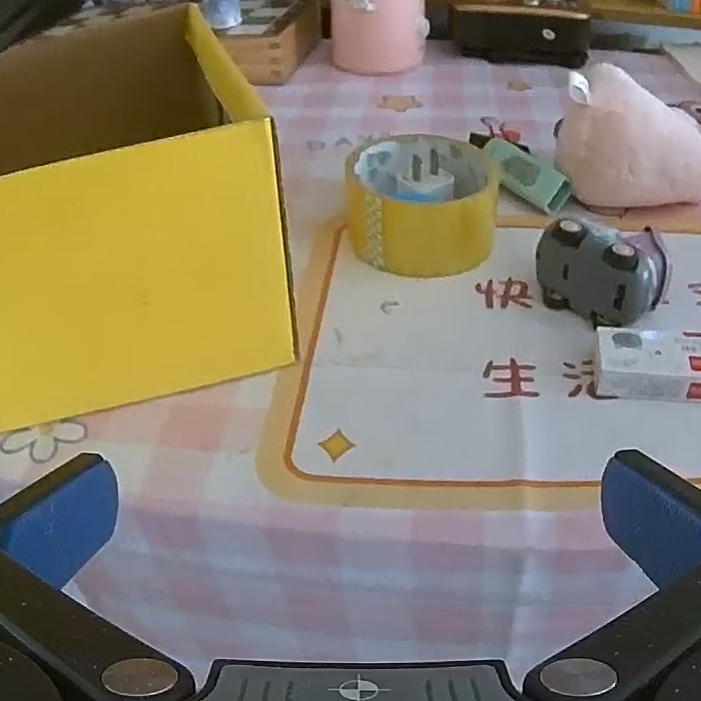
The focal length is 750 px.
To push the small carton @ <639, 363> off the farther of the photo's left and right edges, which side of it do I poke, left or right? Answer: right
After a quarter turn to the right, which edge would the small carton @ <639, 363> be closer to, the top or bottom? Answer: bottom
